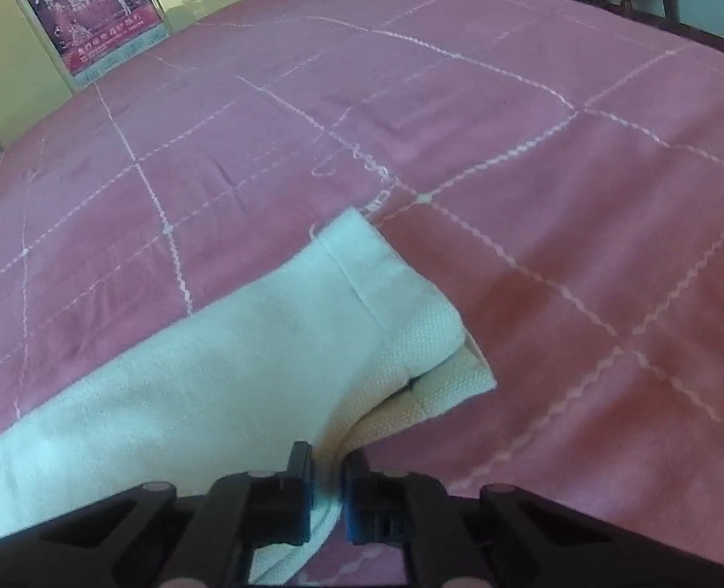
depth difference (the point at (x=19, y=4) farther than the point at (x=212, y=392)) (metres): 0.914
range the point at (x=212, y=392) to the point at (x=199, y=518) (metres): 0.145
the point at (x=507, y=547) observed depth (metres): 0.070
